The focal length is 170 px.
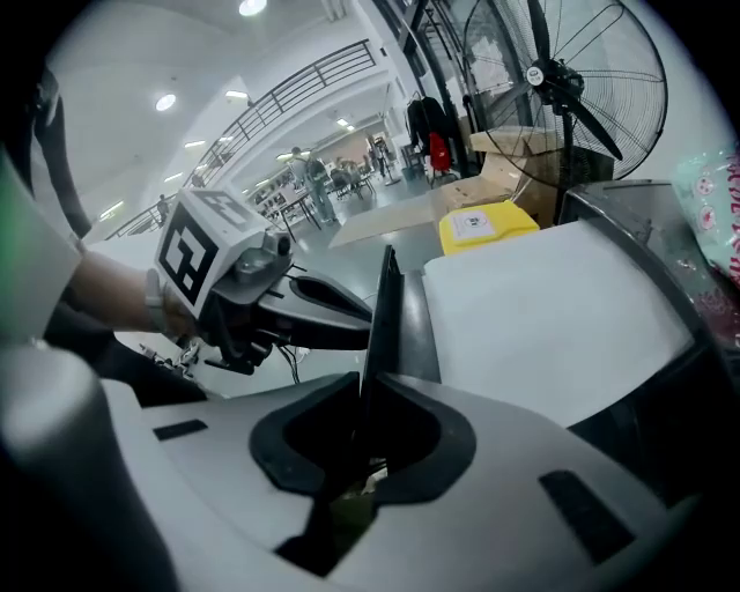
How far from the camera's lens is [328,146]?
3711mm

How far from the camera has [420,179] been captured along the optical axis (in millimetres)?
3337

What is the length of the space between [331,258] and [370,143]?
11.650ft

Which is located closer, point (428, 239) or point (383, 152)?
point (428, 239)

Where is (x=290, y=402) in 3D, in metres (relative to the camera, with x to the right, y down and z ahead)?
(-0.032, 0.048, 0.062)

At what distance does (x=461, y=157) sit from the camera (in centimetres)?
224.6

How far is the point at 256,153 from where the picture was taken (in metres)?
3.52

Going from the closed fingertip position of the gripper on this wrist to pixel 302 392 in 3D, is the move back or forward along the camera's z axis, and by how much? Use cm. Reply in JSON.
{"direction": "back", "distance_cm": 3.4}

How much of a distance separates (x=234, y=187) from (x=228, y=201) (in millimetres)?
6053

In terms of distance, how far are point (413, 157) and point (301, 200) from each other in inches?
104.31

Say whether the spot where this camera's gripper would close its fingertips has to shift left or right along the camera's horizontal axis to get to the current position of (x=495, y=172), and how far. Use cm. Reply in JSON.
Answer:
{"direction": "right", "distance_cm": 91.9}

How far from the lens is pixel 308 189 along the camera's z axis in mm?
3339

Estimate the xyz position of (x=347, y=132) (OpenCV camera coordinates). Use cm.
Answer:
(-52.1, -401.3, 358.8)

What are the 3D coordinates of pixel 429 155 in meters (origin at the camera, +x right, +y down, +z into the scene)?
(1.029, -2.216, 2.408)

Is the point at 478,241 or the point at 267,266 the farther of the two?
the point at 478,241

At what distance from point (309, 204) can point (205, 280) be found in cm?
419.9

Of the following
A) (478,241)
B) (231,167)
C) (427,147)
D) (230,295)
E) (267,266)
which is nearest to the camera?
(230,295)

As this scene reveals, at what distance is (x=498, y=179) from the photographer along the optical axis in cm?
92.1

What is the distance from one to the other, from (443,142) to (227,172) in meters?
5.49

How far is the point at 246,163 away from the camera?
142.67 inches

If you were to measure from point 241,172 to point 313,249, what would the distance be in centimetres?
380.8

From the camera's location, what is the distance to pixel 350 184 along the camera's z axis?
3971 millimetres

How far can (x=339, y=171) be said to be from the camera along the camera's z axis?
3809 millimetres

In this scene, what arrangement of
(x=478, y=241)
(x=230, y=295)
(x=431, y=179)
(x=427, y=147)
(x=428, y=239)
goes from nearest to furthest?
(x=230, y=295), (x=478, y=241), (x=428, y=239), (x=427, y=147), (x=431, y=179)

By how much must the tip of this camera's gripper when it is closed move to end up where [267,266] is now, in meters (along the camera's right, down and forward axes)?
(-0.071, -0.070, 0.018)

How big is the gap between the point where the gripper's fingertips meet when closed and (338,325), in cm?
3.4
